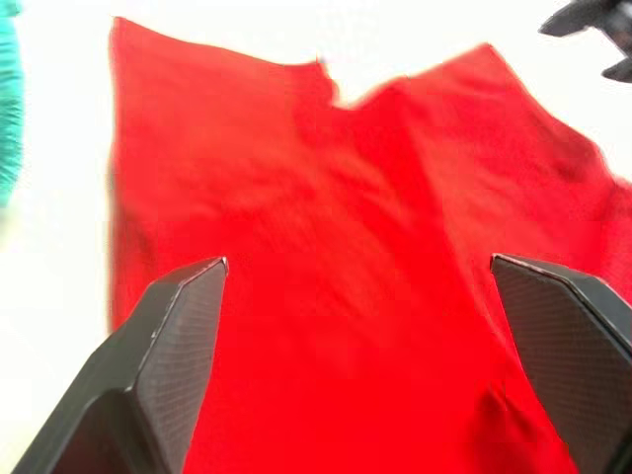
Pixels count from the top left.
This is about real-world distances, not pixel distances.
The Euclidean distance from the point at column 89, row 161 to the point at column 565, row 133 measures 31.5 centimeters.
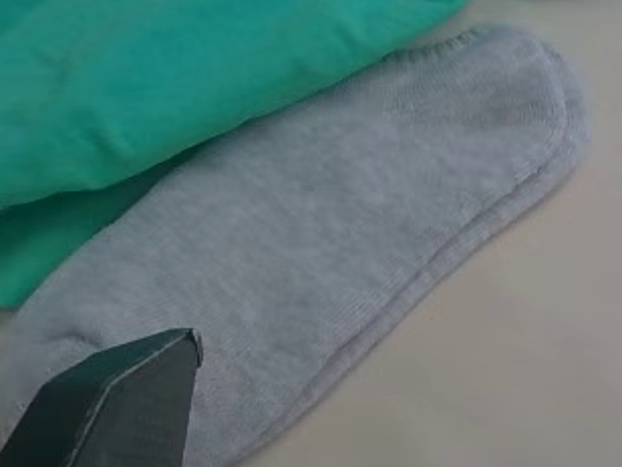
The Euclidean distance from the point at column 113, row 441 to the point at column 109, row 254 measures 11.9 centimeters.
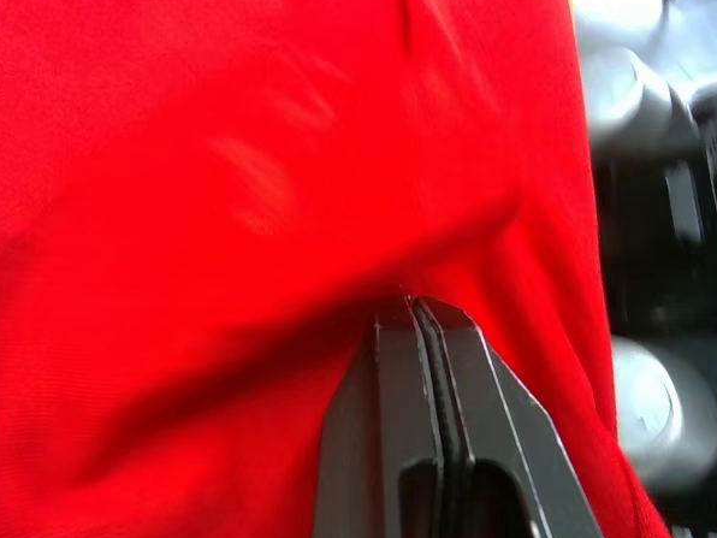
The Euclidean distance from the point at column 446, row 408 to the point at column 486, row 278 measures 3.9 centimeters.
